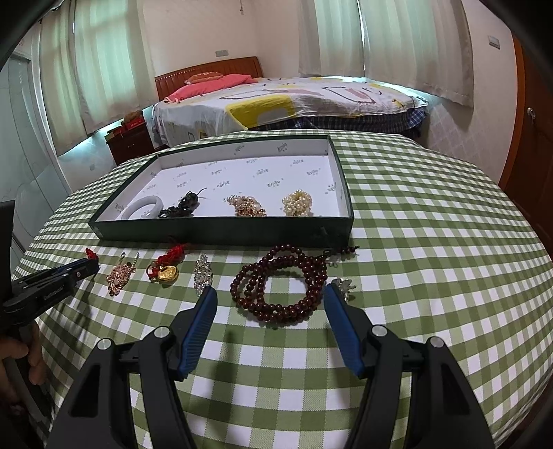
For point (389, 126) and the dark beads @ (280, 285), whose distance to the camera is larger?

Point (389, 126) is deeper.

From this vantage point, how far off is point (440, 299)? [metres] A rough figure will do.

About 0.13 m from the camera.

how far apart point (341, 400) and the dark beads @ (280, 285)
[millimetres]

Close to 98 mm.

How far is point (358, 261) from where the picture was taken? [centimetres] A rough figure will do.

Estimated at 17 cm.

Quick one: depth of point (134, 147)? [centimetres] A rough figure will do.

It's about 169 cm away.

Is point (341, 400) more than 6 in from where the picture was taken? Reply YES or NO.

NO.

